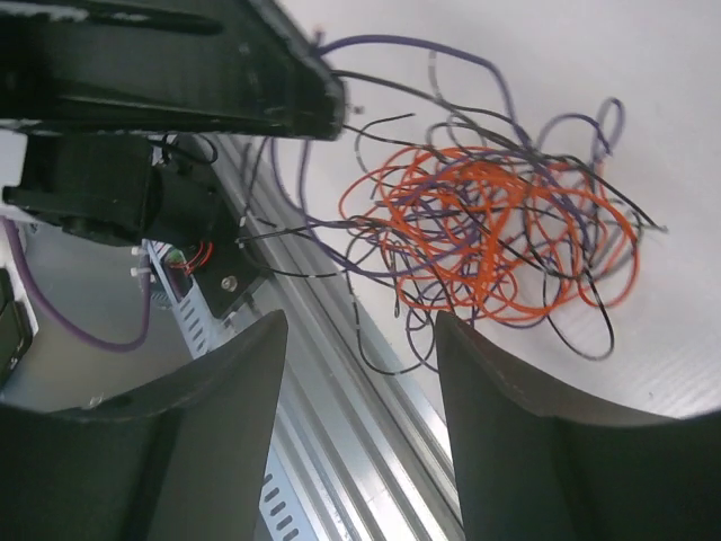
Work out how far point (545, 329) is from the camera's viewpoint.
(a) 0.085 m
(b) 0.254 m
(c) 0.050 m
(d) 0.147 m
b
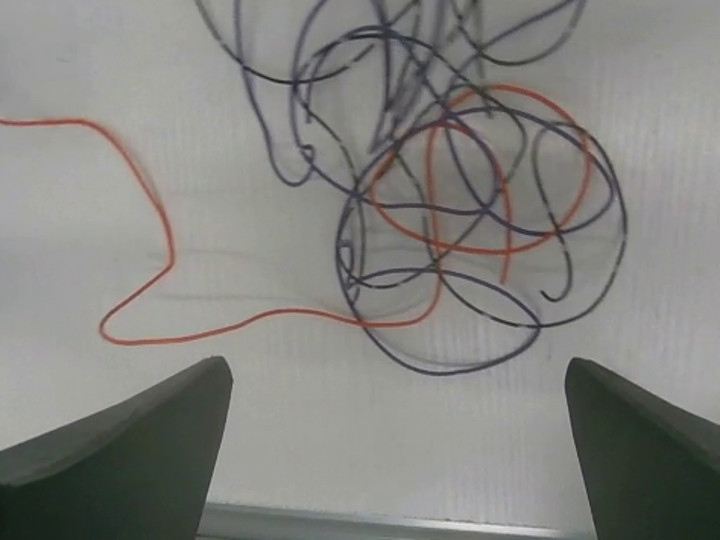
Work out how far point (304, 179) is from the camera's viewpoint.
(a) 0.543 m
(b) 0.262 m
b
